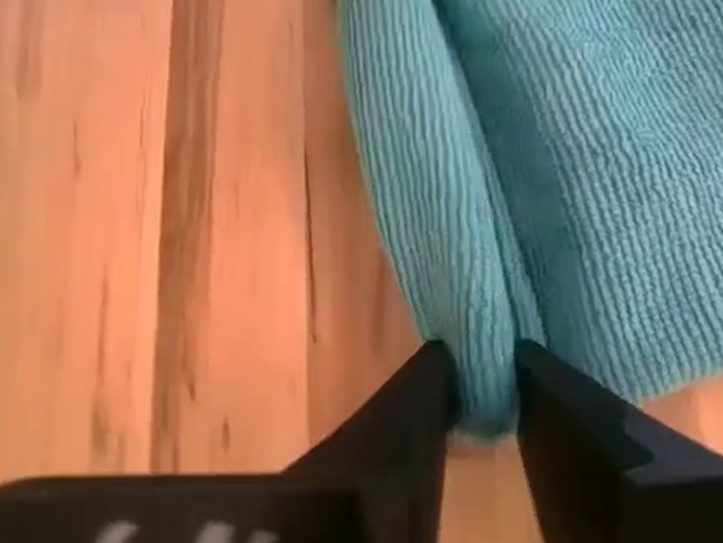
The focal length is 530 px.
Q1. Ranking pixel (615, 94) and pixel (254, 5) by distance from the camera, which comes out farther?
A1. pixel (254, 5)

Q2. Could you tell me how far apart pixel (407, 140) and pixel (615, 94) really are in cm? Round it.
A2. 5 cm

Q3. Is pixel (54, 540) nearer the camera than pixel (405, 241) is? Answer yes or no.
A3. yes

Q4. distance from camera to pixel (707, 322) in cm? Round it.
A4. 10 cm

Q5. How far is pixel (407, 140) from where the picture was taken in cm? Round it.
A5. 12 cm

